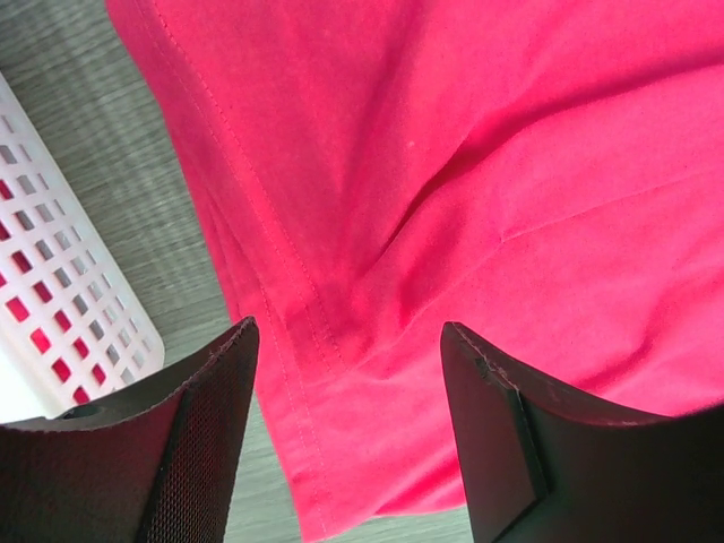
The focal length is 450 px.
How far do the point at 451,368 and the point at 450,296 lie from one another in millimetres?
63

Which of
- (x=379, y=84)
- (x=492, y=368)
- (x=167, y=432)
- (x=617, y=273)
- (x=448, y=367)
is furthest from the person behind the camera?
(x=617, y=273)

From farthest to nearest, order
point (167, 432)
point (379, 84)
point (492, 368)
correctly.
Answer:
point (379, 84), point (492, 368), point (167, 432)

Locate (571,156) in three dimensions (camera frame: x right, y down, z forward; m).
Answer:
(0.081, -0.046, 0.171)

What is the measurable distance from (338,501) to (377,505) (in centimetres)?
2.1

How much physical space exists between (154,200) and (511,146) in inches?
5.71

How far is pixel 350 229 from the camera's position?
0.590 feet

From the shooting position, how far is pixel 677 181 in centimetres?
17.2

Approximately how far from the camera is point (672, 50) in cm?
15.3

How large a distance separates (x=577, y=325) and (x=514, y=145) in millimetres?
87

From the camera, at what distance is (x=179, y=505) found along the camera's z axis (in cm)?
8.1

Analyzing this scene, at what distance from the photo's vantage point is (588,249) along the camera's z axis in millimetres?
182

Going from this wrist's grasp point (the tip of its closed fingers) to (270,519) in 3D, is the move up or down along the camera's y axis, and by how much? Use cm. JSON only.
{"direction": "down", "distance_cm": 12.5}

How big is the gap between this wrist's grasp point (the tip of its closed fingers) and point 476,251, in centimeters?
6.1

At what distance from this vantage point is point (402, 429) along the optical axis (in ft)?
0.73

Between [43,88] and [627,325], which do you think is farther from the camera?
[627,325]

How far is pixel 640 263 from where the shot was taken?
18.3cm

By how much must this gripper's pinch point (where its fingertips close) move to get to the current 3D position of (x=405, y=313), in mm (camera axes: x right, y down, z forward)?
(21, -1, 40)

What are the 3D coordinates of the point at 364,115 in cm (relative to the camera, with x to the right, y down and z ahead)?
(0.1, -5.9, 16.5)

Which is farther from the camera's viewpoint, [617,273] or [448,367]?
[617,273]

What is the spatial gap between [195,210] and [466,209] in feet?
0.36

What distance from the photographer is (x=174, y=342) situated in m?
0.21

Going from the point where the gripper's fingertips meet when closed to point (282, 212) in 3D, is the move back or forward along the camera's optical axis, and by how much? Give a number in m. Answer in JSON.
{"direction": "forward", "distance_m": 0.031}

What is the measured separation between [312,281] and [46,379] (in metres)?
0.10

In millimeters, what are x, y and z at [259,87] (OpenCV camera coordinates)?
(-38, -69, 163)

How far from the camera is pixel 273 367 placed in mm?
213
